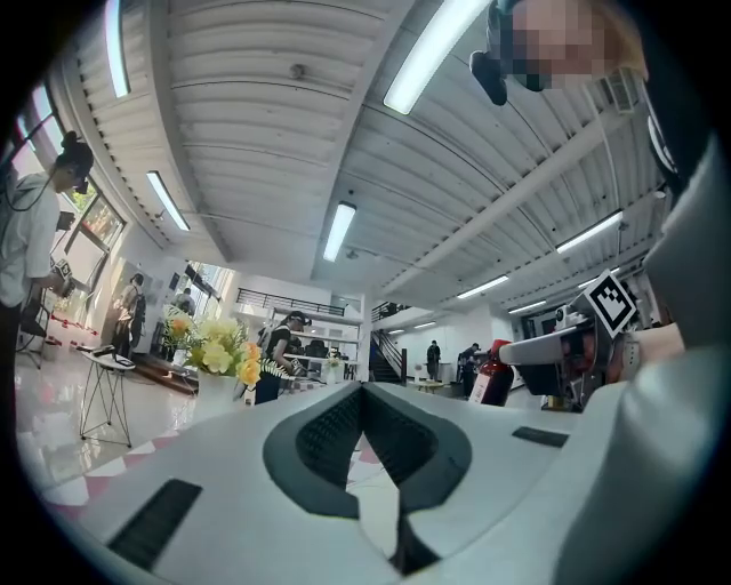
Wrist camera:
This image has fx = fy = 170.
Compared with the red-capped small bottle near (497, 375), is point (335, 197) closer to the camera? No
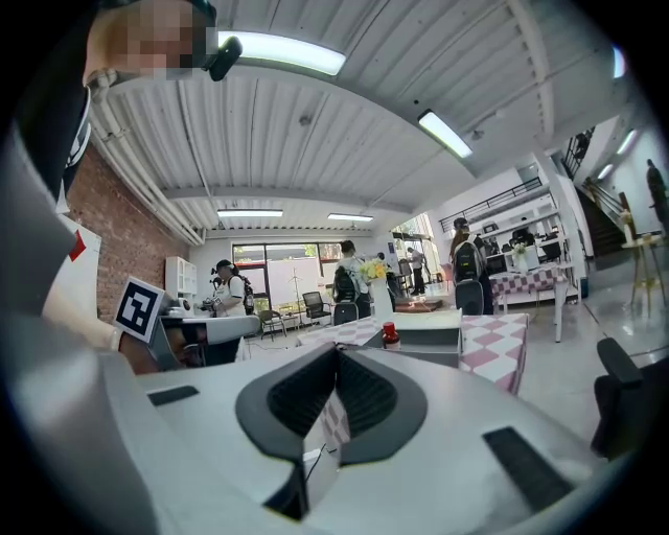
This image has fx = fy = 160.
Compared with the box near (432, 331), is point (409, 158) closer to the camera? No
